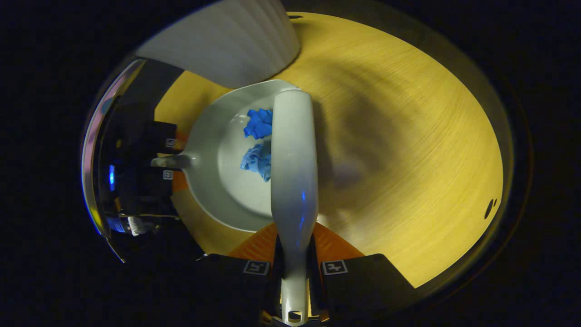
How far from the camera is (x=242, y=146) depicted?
0.687ft

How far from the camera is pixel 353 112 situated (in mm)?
159

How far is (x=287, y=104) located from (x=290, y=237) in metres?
0.127

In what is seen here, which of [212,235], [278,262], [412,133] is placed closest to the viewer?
[278,262]

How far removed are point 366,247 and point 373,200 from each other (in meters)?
0.079

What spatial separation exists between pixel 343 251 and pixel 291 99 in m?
0.151

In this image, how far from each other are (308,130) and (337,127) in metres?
0.068

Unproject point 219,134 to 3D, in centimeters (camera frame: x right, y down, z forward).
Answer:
(-12.3, -6.3, 22.0)

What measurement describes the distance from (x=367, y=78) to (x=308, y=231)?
22.2cm

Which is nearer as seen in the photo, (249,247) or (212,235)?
(249,247)

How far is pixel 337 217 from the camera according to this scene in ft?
0.552

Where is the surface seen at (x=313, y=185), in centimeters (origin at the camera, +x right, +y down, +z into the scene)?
(1.7, 1.6, 10.9)

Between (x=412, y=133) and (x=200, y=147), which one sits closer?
(x=412, y=133)

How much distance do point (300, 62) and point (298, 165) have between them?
0.670 ft

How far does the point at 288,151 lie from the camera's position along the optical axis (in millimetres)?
111

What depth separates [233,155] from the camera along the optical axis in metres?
0.216

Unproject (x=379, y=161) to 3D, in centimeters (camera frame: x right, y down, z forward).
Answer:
(10.5, -0.8, 15.1)

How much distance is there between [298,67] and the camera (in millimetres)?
180

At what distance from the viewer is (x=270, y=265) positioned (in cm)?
6.7

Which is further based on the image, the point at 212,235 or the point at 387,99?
the point at 212,235

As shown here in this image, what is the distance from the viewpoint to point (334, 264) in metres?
0.066

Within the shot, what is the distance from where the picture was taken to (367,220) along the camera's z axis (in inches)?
6.04

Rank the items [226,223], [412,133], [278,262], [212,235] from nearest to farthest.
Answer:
[278,262], [412,133], [226,223], [212,235]
